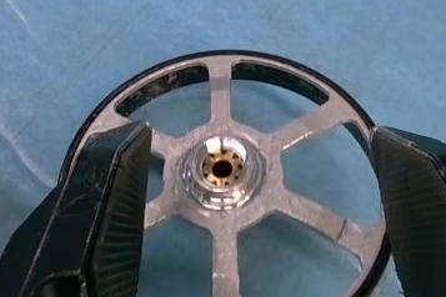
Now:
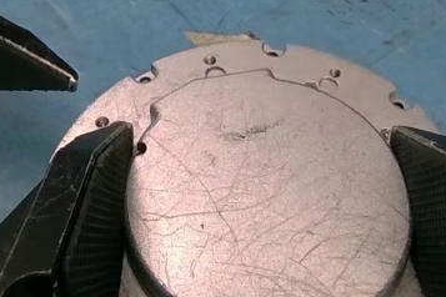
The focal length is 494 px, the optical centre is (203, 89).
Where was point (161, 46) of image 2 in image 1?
out of view
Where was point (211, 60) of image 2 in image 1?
out of view
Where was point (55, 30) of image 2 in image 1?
out of view
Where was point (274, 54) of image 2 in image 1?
out of view
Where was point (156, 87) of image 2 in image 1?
out of view
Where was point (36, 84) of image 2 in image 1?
out of view
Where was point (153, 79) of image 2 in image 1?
out of view
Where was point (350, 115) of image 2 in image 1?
out of view
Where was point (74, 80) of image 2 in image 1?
out of view
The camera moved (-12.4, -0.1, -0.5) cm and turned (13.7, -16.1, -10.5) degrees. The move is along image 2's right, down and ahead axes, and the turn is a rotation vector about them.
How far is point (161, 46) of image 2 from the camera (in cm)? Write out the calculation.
In image 1: out of view, so can't triangulate
Depth by eye ≈ 18.2 cm
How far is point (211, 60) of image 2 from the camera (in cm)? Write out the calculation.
In image 1: out of view, so can't triangulate
Depth by eye ≈ 12.5 cm
